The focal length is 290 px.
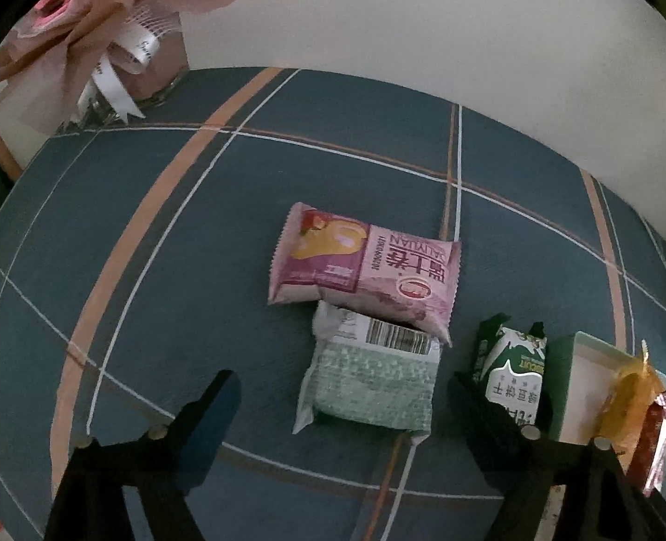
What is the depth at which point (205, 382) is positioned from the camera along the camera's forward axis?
0.144 m

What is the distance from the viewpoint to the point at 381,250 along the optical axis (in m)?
0.146

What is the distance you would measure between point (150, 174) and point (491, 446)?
11.90 inches

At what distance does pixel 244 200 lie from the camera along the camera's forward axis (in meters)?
0.200

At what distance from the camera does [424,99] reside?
0.927ft

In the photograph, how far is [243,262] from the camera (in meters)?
0.178

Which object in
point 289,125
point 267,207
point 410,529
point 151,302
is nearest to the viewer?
point 410,529

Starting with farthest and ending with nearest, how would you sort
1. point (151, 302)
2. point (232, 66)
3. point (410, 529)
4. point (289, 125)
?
point (232, 66) → point (289, 125) → point (151, 302) → point (410, 529)

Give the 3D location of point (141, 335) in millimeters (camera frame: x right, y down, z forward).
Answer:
(-128, 40, 153)

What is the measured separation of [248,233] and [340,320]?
0.094 metres

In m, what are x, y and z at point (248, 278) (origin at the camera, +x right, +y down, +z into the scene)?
(-0.053, 0.004, 0.174)

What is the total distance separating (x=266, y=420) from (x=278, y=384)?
2.2 cm

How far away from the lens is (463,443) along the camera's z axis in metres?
0.133

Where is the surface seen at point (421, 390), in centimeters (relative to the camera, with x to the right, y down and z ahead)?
(4.4, 5.9, 12.6)

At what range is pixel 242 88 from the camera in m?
0.279

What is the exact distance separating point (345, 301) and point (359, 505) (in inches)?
4.62

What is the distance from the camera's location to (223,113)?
0.254 meters

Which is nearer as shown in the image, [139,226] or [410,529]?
[410,529]

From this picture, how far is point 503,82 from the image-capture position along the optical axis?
0.239m

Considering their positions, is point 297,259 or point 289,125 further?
point 289,125

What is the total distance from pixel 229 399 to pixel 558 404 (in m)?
0.182

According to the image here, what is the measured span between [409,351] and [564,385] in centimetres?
11.1
